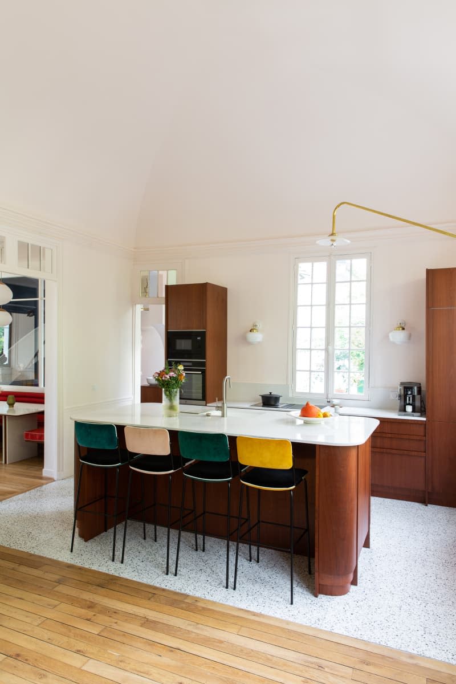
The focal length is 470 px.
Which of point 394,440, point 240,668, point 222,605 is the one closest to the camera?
point 240,668

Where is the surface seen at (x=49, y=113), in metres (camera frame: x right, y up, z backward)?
(-1.65, 2.12, -4.39)

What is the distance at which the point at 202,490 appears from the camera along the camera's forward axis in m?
3.85

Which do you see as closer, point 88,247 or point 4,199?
point 4,199

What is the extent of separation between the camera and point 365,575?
3.33 m

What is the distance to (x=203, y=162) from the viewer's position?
18.8 feet

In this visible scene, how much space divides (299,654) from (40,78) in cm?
460

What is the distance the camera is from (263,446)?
3051 mm

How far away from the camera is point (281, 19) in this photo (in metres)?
3.85

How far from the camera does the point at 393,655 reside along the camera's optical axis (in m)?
2.44

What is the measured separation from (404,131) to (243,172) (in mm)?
1846

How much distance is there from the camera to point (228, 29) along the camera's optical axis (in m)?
4.09

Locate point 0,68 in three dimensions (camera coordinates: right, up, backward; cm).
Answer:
(-179, 215, -374)

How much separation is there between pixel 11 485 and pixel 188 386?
91.5 inches

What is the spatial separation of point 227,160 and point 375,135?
5.57ft

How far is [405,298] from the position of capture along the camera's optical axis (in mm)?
5449

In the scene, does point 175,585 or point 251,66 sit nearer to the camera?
point 175,585

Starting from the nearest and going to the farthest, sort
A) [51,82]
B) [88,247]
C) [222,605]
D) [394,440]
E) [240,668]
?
[240,668] < [222,605] < [51,82] < [394,440] < [88,247]

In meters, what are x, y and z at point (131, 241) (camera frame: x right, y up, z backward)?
(-1.37, 1.44, -6.79)

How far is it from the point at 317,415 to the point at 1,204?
3690 millimetres

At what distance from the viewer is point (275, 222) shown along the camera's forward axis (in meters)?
6.00

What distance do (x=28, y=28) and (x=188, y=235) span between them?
3.23 m

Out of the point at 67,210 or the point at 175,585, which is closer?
the point at 175,585
